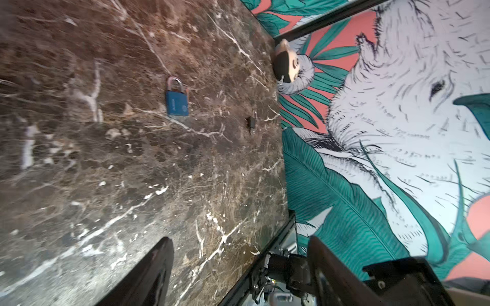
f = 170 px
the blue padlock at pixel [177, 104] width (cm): 3.5
